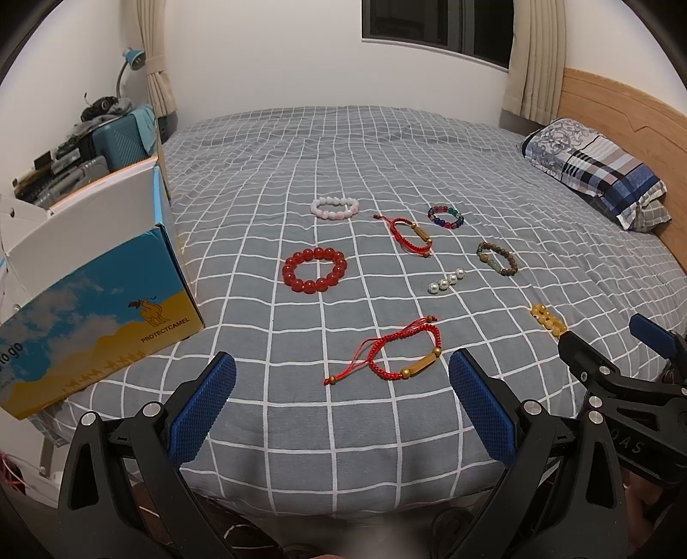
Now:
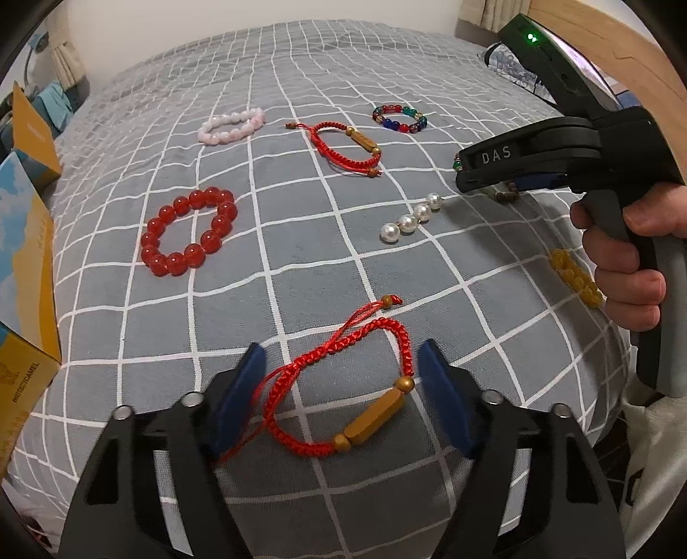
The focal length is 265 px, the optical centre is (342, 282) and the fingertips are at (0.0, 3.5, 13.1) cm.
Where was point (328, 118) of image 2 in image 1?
[400, 214]
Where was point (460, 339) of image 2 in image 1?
[466, 336]
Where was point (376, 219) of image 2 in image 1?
[426, 280]
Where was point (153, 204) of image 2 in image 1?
[286, 248]
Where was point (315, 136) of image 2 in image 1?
[393, 227]
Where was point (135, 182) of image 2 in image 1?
[266, 230]
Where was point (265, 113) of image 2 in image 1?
[358, 203]
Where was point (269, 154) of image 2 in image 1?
[365, 234]
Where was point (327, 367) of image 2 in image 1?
[399, 342]
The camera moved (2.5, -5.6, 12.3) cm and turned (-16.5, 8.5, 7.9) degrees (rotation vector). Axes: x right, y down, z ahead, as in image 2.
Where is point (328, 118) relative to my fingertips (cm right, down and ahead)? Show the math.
Same point in image 1: (400, 214)
Lens distortion: too large to triangulate
Estimated depth ≈ 22.9 cm
Right of the camera ≈ -1.4 cm
Down from the camera ≈ -16.4 cm
From the fingertips = (right, down, depth) − fingertips = (-1.4, -16.4, 22.9) − (0.0, 3.5, 13.1) = (-1.4, -19.9, 9.8) cm
Between the fingers? no
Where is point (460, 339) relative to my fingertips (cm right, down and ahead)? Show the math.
Same point in image 1: (466, 336)
Lens distortion: small
Corrected for the turn = (466, 336) rotated by (16.5, -8.5, -7.9) degrees = (421, 244)
Shift in y = 244 − 339 = -95 px
Pixels from centre = 244 − 282 = -38 px
Depth = (focal length × move down − pixels from centre × move ahead) / shift = (265 × (-5.6) − (-38) × 12.3) / (-95) = (-1484 − (-467.4)) / (-95) = -1016.6 / (-95) = 10.7 cm
Right of the camera ≈ 5.2 cm
Down from the camera ≈ 2.5 cm
From the fingertips = (right, down, depth) − fingertips = (5.2, 2.5, 10.7) − (0.0, 3.5, 13.1) = (5.2, -1.0, -2.4) cm
Between the fingers? no
